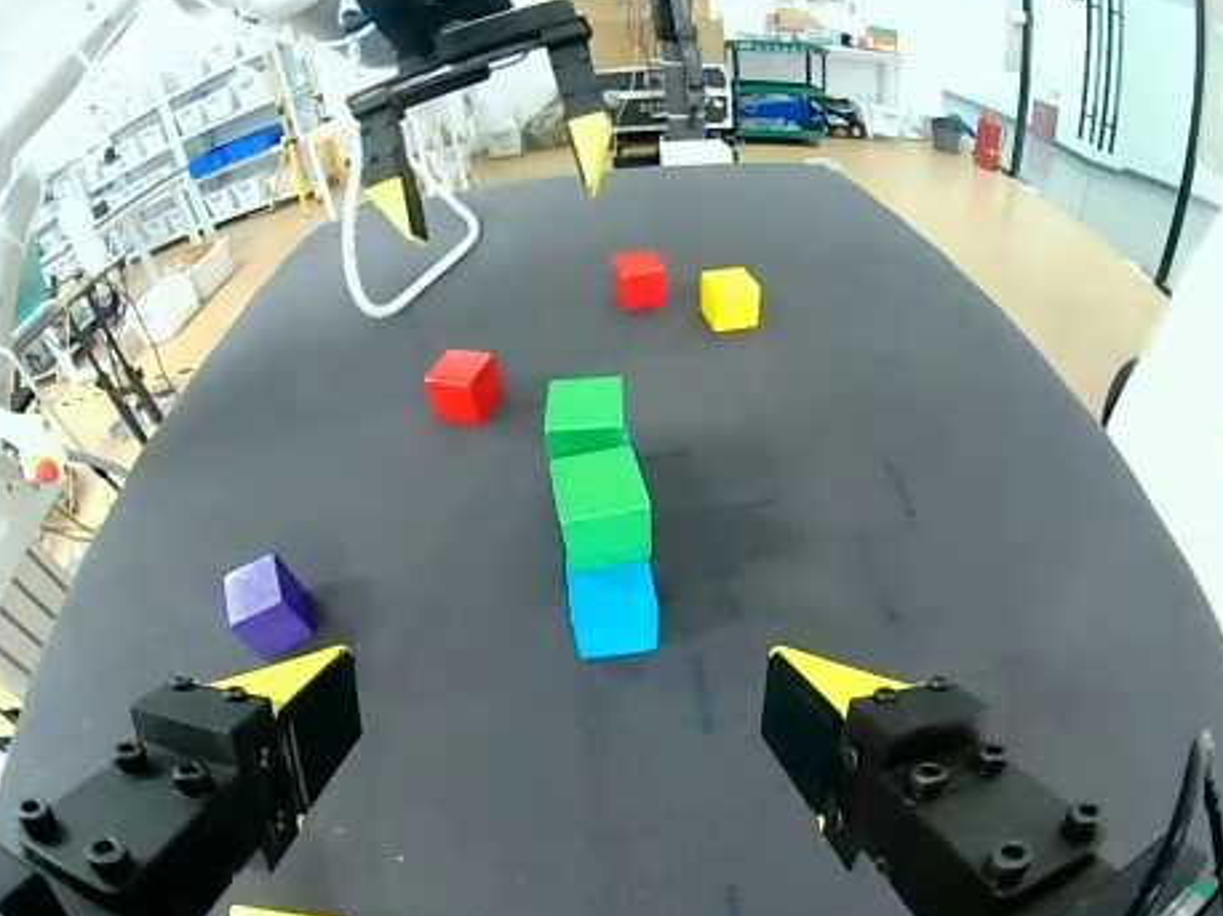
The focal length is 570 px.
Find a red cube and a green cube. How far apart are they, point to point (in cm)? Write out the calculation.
Red cube: at (465, 383), depth ≈ 29.4 cm
Green cube: at (602, 498), depth ≈ 18.5 cm
Gap in the image plane ≈ 8.6 cm
Depth gap = 29.4 - 18.5 = 10.9 cm
Straight-line distance = sqrt(gap in the image plane^2 + depth gap^2) = sqrt(8.6^2 + 10.9^2) = 13.9 cm
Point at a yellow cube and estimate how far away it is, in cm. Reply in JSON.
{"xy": [727, 289], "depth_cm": 33.4}
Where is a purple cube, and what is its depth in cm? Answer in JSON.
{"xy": [271, 610], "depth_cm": 20.1}
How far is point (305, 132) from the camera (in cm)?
321.6
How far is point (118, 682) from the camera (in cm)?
20.4
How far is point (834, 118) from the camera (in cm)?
342.2
